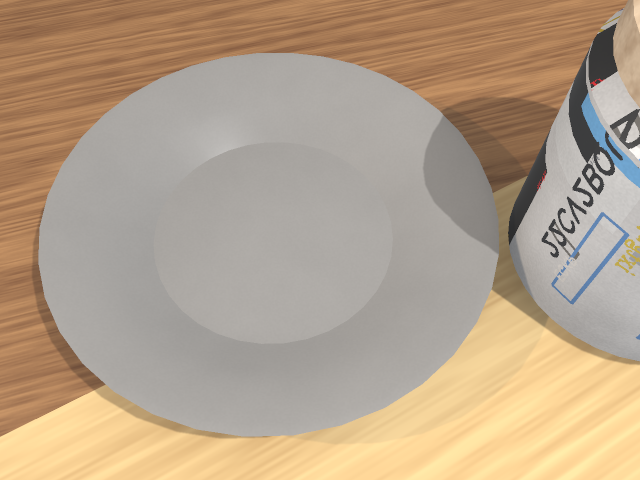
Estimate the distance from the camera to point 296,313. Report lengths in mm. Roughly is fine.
It's about 199 mm away.
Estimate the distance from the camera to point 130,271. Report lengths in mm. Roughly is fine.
It's about 201 mm away.
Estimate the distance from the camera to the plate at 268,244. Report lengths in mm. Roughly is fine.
It's about 213 mm away.
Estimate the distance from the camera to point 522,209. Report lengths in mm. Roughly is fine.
It's about 199 mm away.
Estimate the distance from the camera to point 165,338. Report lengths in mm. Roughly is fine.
It's about 187 mm away.
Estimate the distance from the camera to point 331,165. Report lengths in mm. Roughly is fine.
It's about 232 mm away.
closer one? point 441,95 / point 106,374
Point 106,374 is closest.
